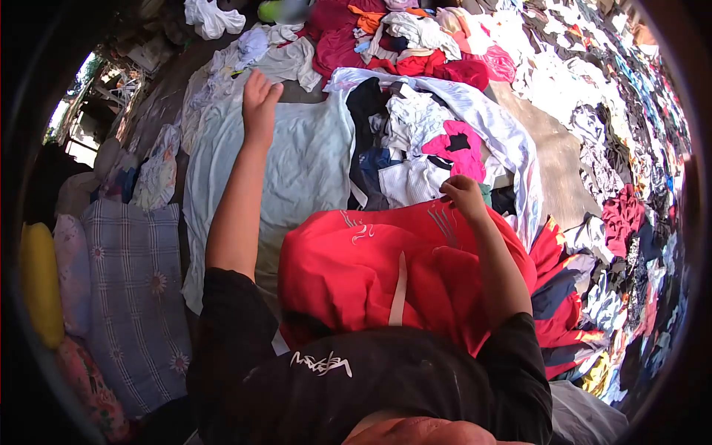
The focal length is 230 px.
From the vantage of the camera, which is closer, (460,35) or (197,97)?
(460,35)

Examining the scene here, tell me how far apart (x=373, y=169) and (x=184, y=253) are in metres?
1.328

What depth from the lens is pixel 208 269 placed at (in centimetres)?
32.0

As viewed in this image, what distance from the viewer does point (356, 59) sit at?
1.201m

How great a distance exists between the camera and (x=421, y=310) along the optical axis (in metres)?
0.520

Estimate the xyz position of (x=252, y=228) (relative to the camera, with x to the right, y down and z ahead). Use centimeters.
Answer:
(-17.9, 3.1, 38.6)

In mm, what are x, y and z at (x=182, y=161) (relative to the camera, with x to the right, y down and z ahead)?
(-1373, -405, 1438)

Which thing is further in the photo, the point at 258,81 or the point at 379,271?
the point at 379,271

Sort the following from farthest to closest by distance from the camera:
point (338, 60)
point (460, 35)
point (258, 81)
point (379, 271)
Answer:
point (338, 60), point (460, 35), point (379, 271), point (258, 81)

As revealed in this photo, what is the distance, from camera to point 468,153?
81.7 centimetres

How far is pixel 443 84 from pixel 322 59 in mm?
803

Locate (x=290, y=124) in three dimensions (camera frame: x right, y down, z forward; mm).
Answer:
(-340, -484, 1172)

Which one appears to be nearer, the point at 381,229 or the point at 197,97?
the point at 381,229

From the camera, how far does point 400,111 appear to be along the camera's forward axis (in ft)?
2.959

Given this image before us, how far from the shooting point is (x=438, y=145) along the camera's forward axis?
0.820 metres

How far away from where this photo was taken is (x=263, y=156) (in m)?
0.370

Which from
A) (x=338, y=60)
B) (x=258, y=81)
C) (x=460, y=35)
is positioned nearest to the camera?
(x=258, y=81)

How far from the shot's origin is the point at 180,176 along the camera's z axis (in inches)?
54.89

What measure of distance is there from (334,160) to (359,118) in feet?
0.787

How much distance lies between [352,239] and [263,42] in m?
1.865

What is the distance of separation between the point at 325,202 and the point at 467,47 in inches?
47.89

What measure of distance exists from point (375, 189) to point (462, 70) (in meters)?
0.859

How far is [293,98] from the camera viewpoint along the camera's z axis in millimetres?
1317
